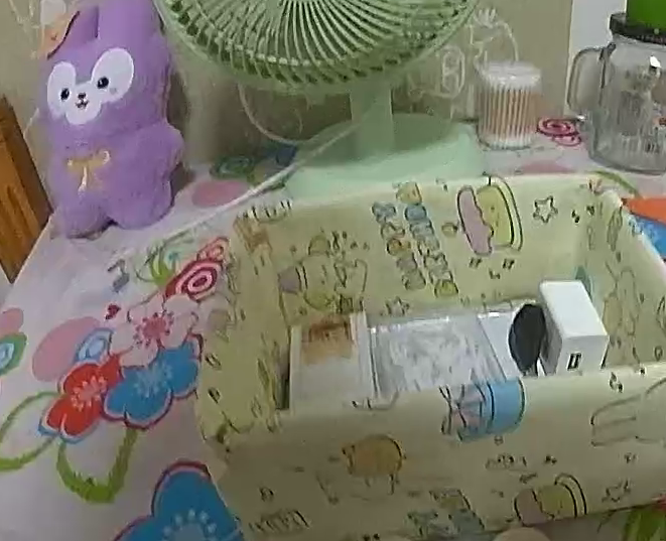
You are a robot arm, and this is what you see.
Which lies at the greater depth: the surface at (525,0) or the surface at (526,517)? The surface at (525,0) sits farther back.
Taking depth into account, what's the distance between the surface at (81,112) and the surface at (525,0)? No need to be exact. About 42cm, straight-line.
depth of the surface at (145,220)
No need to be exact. 55cm.
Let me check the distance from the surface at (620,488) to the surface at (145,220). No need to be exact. approx 46cm
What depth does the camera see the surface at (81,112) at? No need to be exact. Roughly 51cm.
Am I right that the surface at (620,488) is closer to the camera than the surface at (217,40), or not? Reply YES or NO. YES
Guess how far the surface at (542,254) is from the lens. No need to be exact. Close to 34cm.
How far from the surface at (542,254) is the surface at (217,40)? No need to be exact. approx 26cm
